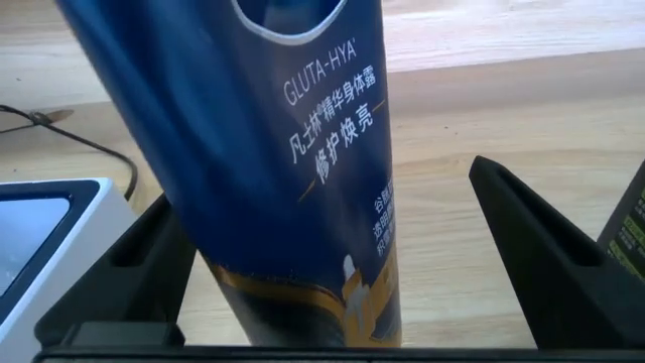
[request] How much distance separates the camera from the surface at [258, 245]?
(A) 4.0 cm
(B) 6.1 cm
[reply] B
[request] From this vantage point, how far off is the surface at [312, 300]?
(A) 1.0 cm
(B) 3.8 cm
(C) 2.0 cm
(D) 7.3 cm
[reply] D
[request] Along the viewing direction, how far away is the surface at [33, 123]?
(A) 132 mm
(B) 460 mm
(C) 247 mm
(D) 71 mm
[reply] B
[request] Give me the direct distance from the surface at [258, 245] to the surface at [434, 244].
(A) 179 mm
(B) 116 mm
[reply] A
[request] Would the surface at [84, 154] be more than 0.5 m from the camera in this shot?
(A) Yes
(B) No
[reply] B
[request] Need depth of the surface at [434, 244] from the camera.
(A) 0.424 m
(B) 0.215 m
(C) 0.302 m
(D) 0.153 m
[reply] B
